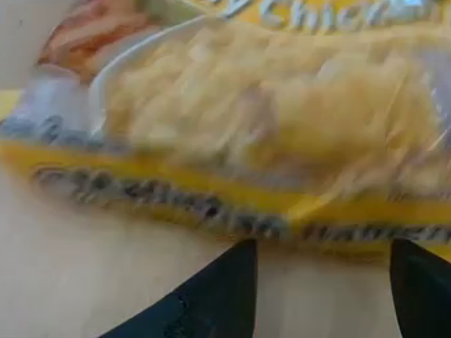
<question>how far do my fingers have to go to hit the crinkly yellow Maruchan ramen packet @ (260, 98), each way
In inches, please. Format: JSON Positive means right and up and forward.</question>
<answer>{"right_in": -0.6, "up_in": 1.6, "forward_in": 0.1}</answer>
